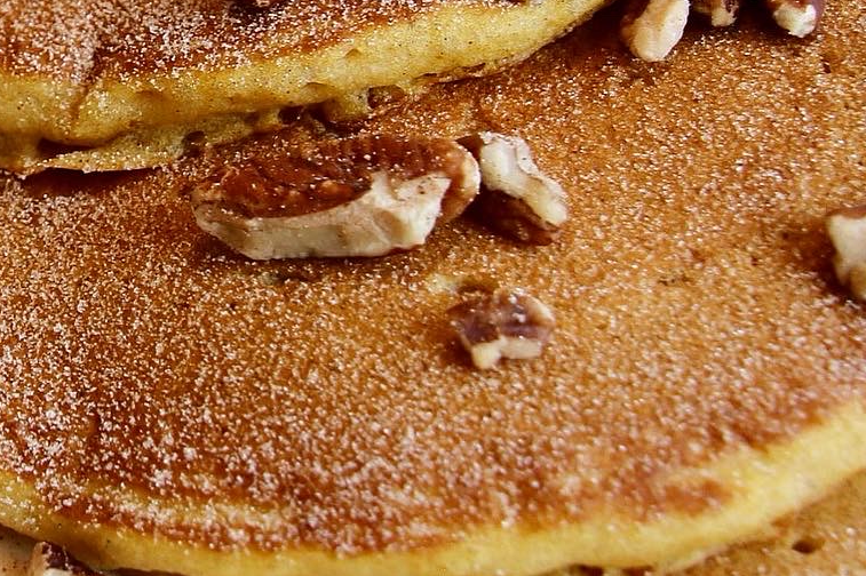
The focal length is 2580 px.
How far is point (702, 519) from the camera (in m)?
0.209
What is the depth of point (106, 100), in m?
0.241
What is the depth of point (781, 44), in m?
0.245
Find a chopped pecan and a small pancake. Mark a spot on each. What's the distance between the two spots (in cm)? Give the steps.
Chopped pecan: pixel (336, 198), depth ≈ 22.8 cm
Small pancake: pixel (370, 368), depth ≈ 22.2 cm
Offset in the image plane ≈ 1.4 cm
Depth offset = 22.8 - 22.2 = 0.6 cm
Distance = √(offset in the image plane² + depth offset²) = √(1.4² + 0.6²) = 1.5 cm
